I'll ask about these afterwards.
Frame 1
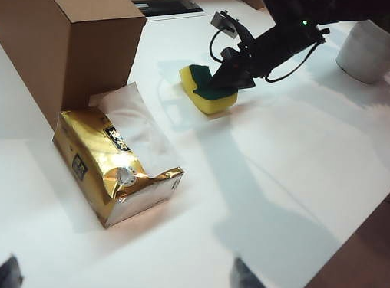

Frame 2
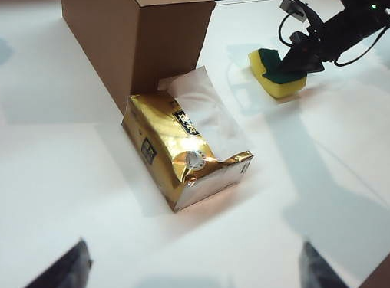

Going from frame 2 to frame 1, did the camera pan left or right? Right
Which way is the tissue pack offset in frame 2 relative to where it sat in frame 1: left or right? Right
